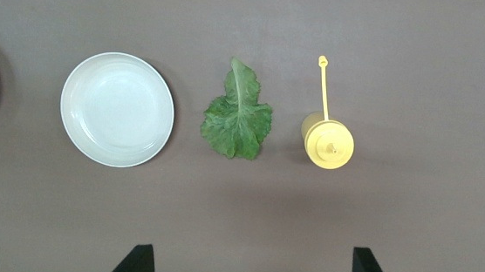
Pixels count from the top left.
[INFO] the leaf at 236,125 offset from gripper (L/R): left by 5.8 cm
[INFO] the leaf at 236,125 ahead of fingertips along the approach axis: 43.4 cm
